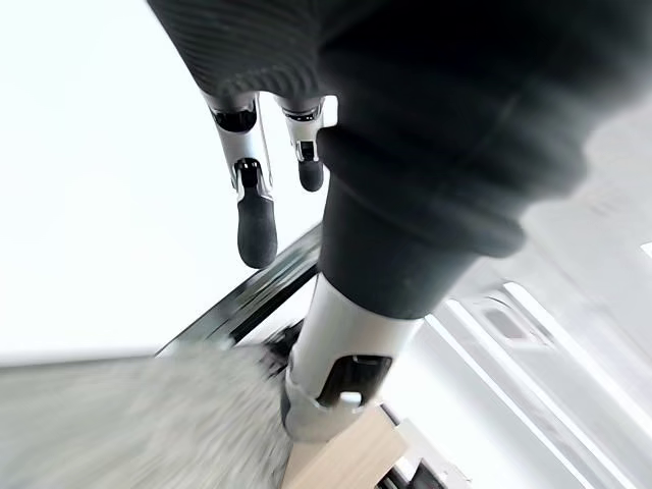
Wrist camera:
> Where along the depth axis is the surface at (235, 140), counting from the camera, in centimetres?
12.1 cm
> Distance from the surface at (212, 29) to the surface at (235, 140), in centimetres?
6.0 cm
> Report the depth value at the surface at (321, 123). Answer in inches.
5.4 in
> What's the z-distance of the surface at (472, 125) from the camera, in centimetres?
4.4 cm
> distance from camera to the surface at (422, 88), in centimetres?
4.4 cm
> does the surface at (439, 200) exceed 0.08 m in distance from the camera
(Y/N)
N
